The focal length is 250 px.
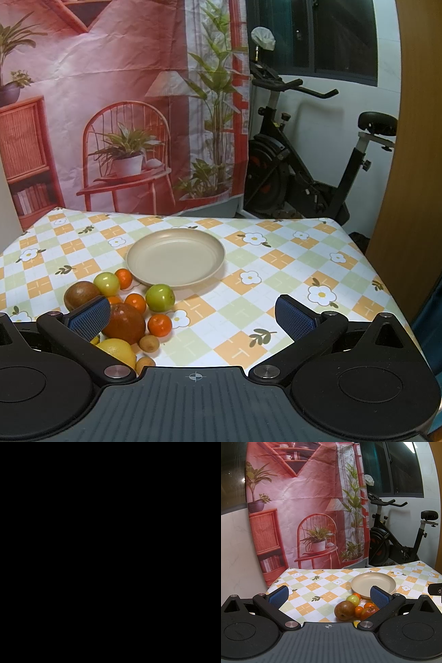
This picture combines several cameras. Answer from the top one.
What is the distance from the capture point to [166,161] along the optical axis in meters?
1.16

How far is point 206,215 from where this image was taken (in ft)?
4.81

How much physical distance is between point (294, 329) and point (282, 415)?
2.92 inches

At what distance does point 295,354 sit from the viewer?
0.208 ft

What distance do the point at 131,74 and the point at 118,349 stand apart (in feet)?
3.32

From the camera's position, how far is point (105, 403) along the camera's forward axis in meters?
0.04

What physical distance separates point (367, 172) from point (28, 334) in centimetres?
154.5

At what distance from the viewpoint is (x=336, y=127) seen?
1337mm

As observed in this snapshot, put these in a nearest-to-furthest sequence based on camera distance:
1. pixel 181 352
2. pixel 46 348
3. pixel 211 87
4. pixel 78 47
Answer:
pixel 46 348, pixel 181 352, pixel 78 47, pixel 211 87

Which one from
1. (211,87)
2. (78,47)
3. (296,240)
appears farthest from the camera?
(211,87)

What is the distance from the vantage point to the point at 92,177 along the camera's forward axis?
954 millimetres

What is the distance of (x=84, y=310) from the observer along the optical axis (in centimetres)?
9.9

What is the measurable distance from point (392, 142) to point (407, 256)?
0.52 m

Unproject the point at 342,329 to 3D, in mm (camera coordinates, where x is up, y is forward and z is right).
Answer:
(-36, 75, 43)

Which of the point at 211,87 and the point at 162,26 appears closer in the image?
the point at 162,26

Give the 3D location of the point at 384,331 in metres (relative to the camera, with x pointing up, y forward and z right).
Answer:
(-0.038, 0.071, 0.060)

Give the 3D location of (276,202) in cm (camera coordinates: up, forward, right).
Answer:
(11.5, 152.7, 33.8)

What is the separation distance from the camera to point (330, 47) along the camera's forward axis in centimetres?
124.5

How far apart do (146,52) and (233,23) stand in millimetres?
542

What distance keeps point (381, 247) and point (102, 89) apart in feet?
3.96

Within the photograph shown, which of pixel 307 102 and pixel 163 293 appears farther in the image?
pixel 307 102

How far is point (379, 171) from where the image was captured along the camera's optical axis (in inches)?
47.42

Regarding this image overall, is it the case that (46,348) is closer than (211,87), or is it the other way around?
(46,348)
